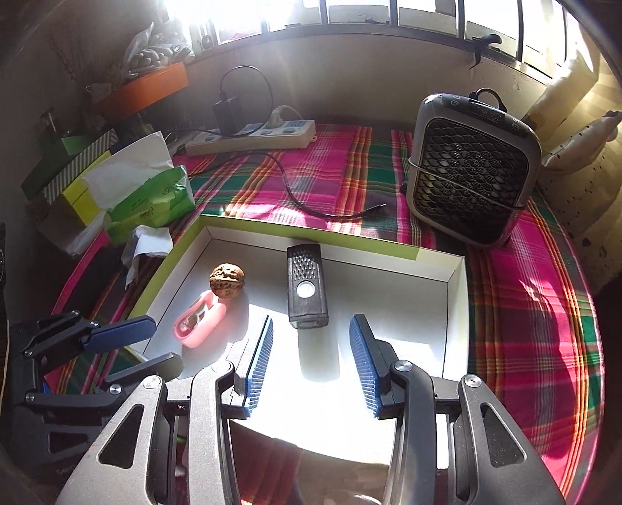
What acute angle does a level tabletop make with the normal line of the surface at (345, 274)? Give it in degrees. 87
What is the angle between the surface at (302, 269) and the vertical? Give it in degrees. 85
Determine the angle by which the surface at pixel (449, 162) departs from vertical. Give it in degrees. 5
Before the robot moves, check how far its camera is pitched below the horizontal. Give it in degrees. 50
